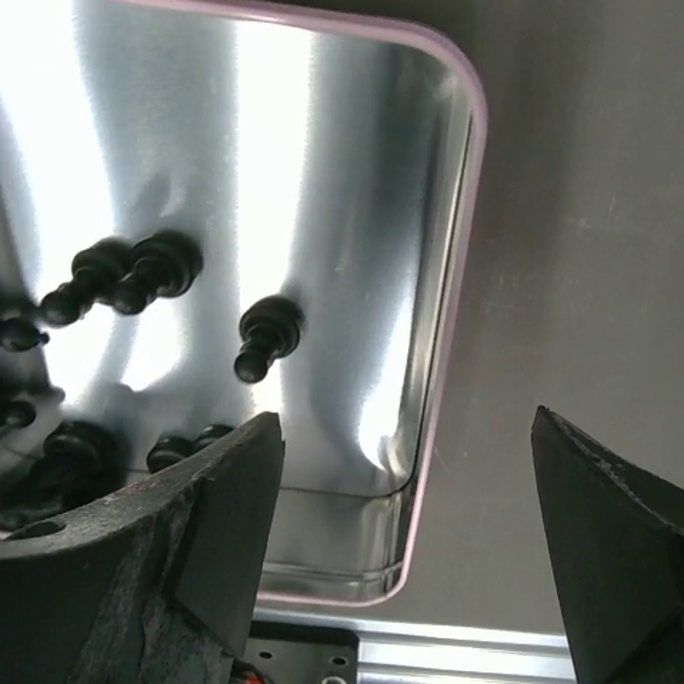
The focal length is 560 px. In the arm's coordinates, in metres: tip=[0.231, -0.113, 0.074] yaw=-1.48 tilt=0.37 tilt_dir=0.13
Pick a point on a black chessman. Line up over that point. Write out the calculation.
Black chessman: at (272, 323)
Going straight down, the gripper lands at: (413, 323)
Offset right in the picture ≈ -0.048 m
Offset up in the picture ≈ 0.005 m
Picture right, in the arm's axes = (cos(yaw), sin(yaw)) = (cos(-1.48), sin(-1.48)) = (0.091, -0.996)
Picture up, in the arm's axes = (-sin(yaw), cos(yaw)) = (0.996, 0.091)
Move = offset right * picture right + offset up * picture up = -0.048 * (0.091, -0.996) + 0.005 * (0.996, 0.091) = (0.001, 0.048) m
Target = tip + move = (0.231, -0.113) + (0.001, 0.048) = (0.232, -0.065) m
Length of the move = sqrt(0.001^2 + 0.048^2) = 0.048 m
Lined up before moving (within 0.02 m)? 0.048 >= 0.02, so no
